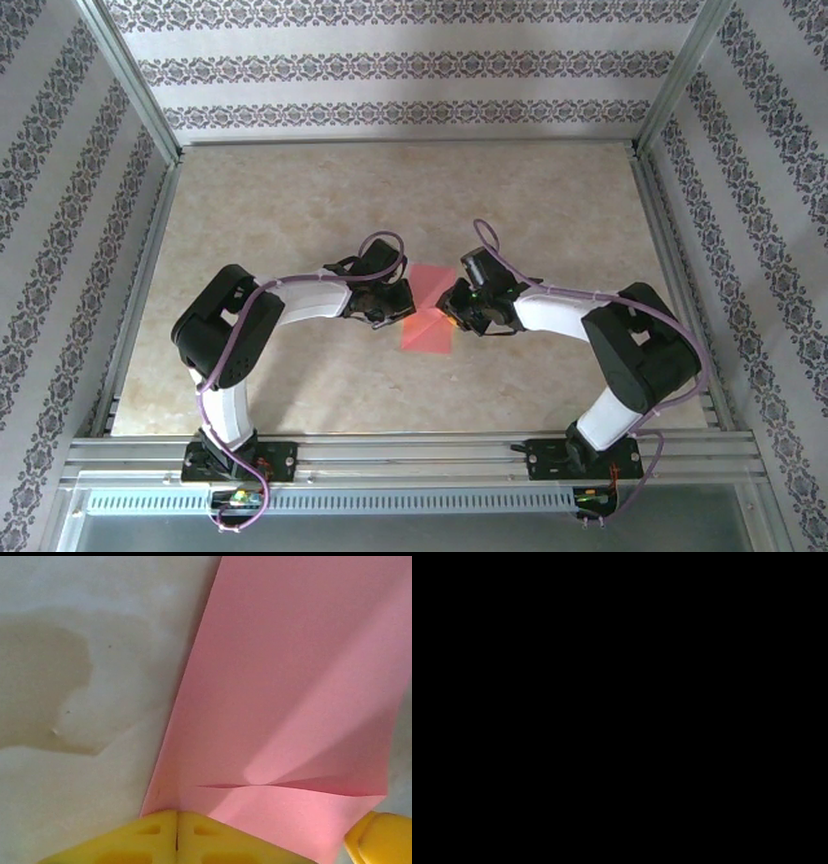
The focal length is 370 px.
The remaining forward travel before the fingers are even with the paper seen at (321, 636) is 1.1in.
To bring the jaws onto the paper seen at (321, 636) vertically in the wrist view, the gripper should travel 1.7in up.
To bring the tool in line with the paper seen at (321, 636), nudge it right.
